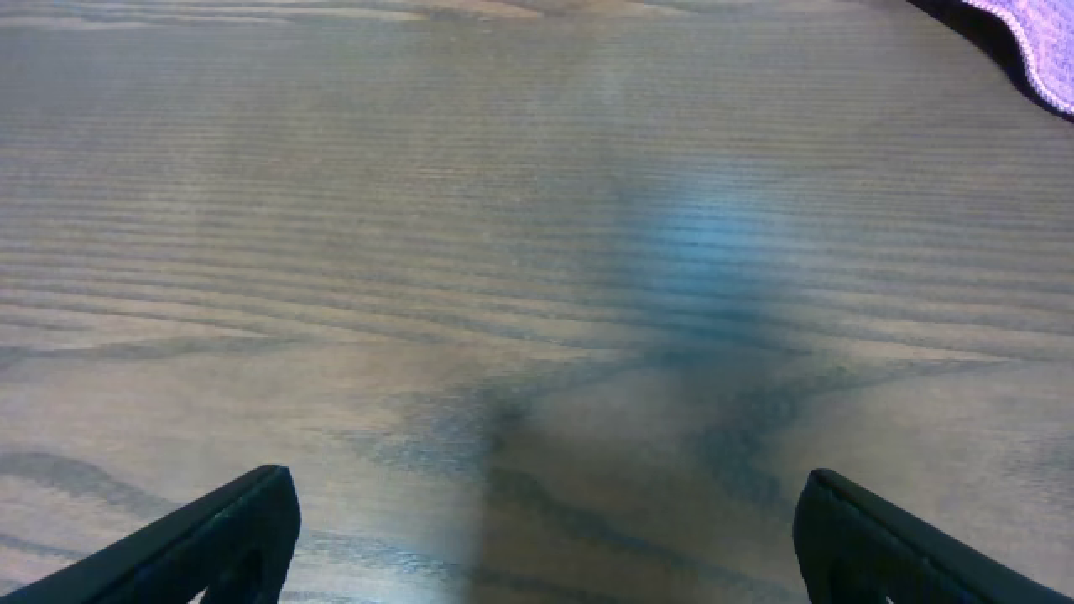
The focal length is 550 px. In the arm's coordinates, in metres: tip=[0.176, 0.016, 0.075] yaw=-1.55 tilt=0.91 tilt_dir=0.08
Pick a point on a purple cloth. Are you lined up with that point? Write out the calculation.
Purple cloth: pixel (1042, 49)
Going straight down, the gripper lands at: (557, 528)
Error right in the image ≈ 0.212 m
Error up in the image ≈ 0.194 m
Image right, in the arm's axes = (cos(yaw), sin(yaw)) = (cos(-1.55), sin(-1.55)) = (0.021, -1.000)
Image up, in the arm's axes = (-sin(yaw), cos(yaw)) = (1.000, 0.021)
Move = error right * image right + error up * image up = 0.212 * (0.021, -1.000) + 0.194 * (1.000, 0.021) = (0.198, -0.208) m
New position = tip + move = (0.176, 0.016) + (0.198, -0.208) = (0.374, -0.192) m
Length of the move = sqrt(0.198^2 + (-0.208)^2) = 0.287 m
Lined up (within 0.02 m)? 0.287 >= 0.02, so no
